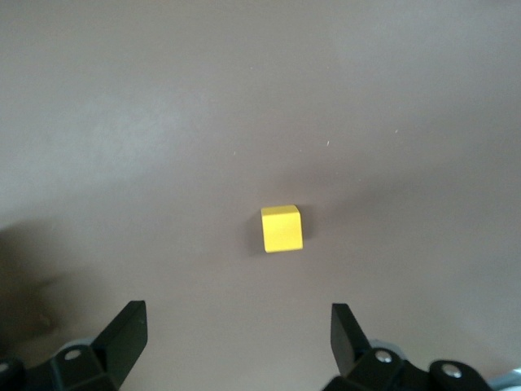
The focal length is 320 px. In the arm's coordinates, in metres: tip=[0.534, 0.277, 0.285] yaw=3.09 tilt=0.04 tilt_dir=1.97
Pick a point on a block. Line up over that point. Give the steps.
Block: pixel (281, 220)
Going straight down, the gripper lands at: (249, 207)
Offset right in the image ≈ 0.042 m
Offset up in the image ≈ -0.009 m
Image right, in the arm's axes = (cos(yaw), sin(yaw)) = (cos(3.09), sin(3.09)) = (-0.999, 0.052)
Image up, in the arm's axes = (-sin(yaw), cos(yaw)) = (-0.052, -0.999)
Move = offset right × image right + offset up × image up = 0.042 × (-0.999, 0.052) + (-0.009) × (-0.052, -0.999) = (-0.041, 0.011) m
Goal = tip + move = (0.534, 0.277) + (-0.041, 0.011) = (0.493, 0.288) m
Distance to move = √((-0.041)² + 0.011²) = 0.042 m
Lined up to begin with (within 0.02 m)? 0.042 ≥ 0.02, so no
